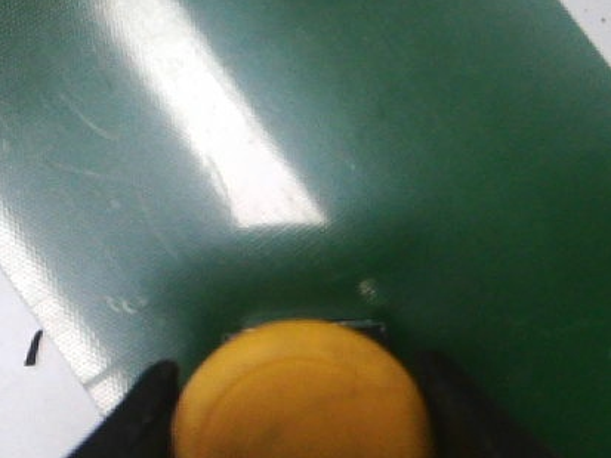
Quick check: how far is pixel (210, 318) from pixel (357, 424) (centimetres)? A rough figure will do. Answer in a sentence.

The vector from pixel (210, 318) to pixel (357, 424) has a length of 8 centimeters.

Tell me the distance between the camera and pixel (210, 318). (in centimetres) A rough figure will do. Answer in a sentence.

The depth of pixel (210, 318) is 17 centimeters.

What's the distance to pixel (413, 45) from the camera position (centimetres)? A rough figure will do. Answer in a sentence.

The depth at pixel (413, 45) is 18 centimeters.

What distance separates pixel (203, 336) from the camera (centimetres)? A rough figure will do. Answer in a sentence.

Measured from the camera, pixel (203, 336) is 17 centimeters away.

camera to pixel (51, 189) distance pls
(in centimetres) A rough figure will do. Answer in a sentence.

Along the camera's viewing axis, pixel (51, 189) is 17 centimeters out.

Is it pixel (397, 19) or pixel (357, 424) that's farther from the camera? Answer in a sentence.

Of pixel (397, 19) and pixel (357, 424), the one farther from the camera is pixel (397, 19).

Could you tell me how far apart pixel (568, 285) and pixel (397, 19) really are (centimetres)? A rough figure will do. Answer in a sentence.

The distance separating pixel (568, 285) and pixel (397, 19) is roughly 8 centimeters.

